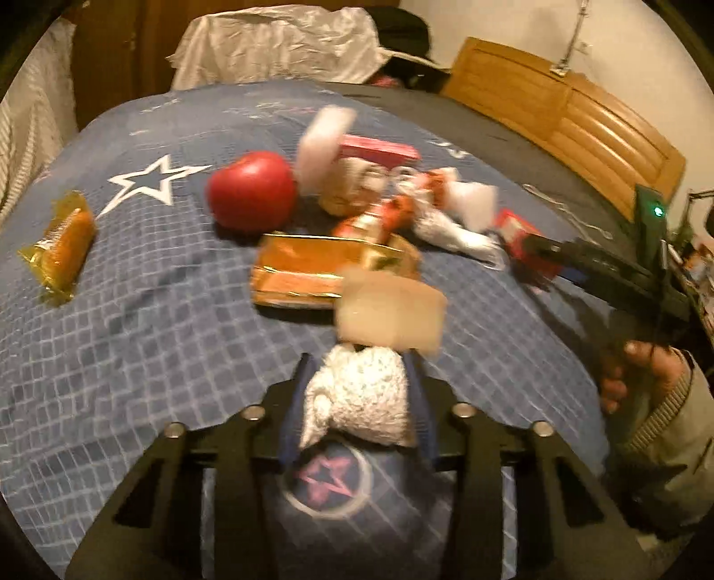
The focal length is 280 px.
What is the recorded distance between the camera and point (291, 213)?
0.690 feet

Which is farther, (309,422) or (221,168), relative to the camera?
(221,168)

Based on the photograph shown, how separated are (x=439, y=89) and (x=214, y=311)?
1.859 meters

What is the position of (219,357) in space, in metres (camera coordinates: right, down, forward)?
(-0.072, 0.032, 0.125)

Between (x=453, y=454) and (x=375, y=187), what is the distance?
19.0cm

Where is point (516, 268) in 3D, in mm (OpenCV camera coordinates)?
(159, -27, 244)

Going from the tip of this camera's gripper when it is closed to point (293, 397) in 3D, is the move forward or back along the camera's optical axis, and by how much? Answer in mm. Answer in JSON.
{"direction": "back", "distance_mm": 45}

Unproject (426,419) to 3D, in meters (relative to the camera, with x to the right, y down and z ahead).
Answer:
(0.021, 0.038, 0.077)

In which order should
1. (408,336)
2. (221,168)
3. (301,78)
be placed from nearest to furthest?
(408,336), (221,168), (301,78)

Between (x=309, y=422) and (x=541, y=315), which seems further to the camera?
(x=541, y=315)

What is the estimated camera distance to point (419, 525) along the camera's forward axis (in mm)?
87

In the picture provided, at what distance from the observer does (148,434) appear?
86 mm

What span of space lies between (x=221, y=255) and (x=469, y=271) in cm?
19.8

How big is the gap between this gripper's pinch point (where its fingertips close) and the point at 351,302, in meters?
0.034

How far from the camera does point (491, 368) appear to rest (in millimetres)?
159

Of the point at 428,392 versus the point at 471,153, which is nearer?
the point at 428,392

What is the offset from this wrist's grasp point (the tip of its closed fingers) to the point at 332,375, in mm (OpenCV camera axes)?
(-11, -3, -25)

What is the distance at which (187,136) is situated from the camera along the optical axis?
33.1 centimetres

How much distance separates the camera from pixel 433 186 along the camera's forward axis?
8.50 inches

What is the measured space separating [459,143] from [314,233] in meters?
0.531

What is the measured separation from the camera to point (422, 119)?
0.663 m

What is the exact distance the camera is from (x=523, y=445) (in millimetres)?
62

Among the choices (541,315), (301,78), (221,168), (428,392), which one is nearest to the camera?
(428,392)

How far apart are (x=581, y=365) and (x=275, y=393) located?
24.4 cm

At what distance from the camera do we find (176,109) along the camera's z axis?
448 millimetres

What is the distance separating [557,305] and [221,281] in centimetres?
29.6

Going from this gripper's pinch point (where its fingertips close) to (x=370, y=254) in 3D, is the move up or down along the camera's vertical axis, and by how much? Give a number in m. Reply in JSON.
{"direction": "up", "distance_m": 0.059}
